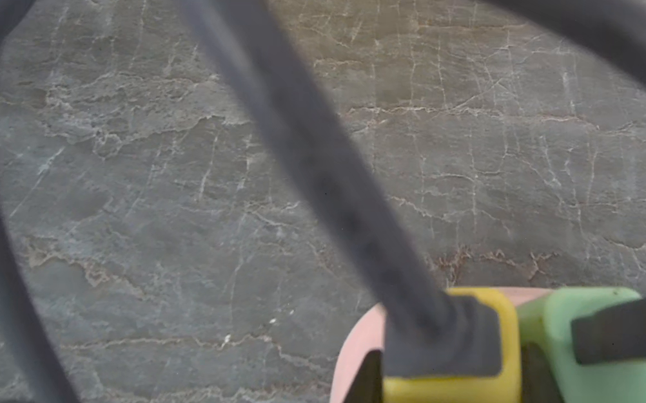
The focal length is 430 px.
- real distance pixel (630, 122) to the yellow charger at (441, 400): 6.5 inches
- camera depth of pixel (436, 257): 6.7 inches
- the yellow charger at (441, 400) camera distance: 3.1 inches
